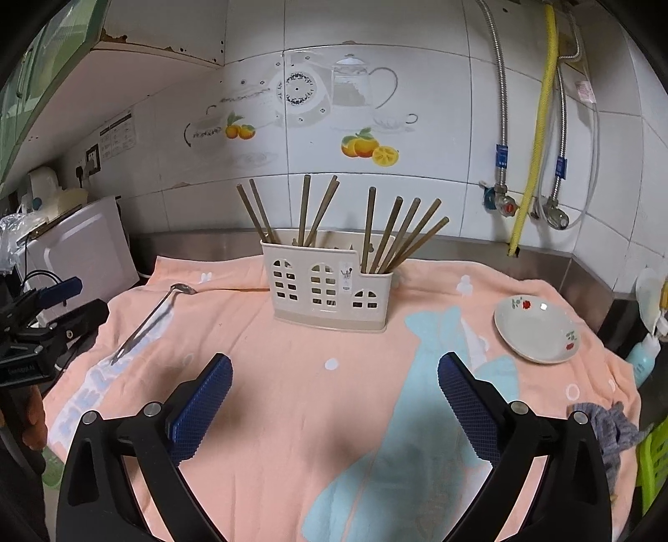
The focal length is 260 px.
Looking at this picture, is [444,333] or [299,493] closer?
[299,493]

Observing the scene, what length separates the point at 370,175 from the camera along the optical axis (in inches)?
16.61

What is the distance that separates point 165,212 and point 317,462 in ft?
2.005

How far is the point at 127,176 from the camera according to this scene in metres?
0.469

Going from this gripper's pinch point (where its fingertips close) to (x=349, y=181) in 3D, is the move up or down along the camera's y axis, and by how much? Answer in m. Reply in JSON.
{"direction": "up", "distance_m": 0.220}

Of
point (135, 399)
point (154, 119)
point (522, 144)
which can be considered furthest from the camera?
point (154, 119)

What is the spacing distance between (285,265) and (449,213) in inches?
12.24

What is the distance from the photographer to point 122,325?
37.8 centimetres

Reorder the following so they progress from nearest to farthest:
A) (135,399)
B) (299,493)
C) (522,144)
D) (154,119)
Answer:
1. (299,493)
2. (135,399)
3. (522,144)
4. (154,119)

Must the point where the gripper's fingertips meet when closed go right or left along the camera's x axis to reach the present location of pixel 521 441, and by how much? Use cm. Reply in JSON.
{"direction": "right", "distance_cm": 5.2}

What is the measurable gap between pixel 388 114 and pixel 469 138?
0.151 meters

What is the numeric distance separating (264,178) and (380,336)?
0.356 m

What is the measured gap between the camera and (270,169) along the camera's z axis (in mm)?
440

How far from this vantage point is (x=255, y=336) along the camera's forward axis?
15.64 inches

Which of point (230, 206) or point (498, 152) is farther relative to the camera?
point (230, 206)

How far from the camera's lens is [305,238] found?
0.410 metres

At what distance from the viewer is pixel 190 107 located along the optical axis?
0.375 metres

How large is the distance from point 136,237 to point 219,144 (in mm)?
358

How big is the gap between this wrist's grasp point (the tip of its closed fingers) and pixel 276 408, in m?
0.209

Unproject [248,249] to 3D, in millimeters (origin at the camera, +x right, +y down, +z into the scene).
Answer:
(-173, -69, 504)

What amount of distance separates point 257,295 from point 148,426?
1.481 feet

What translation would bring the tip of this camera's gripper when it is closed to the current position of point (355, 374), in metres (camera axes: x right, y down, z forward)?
(0.030, 0.088, 0.206)

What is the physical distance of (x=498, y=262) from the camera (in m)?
0.434

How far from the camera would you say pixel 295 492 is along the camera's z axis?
195 mm

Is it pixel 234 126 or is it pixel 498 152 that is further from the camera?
pixel 234 126

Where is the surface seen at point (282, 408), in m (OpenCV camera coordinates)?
(-0.063, 0.154, 0.287)

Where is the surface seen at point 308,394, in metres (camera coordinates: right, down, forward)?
(-0.032, 0.141, 0.307)
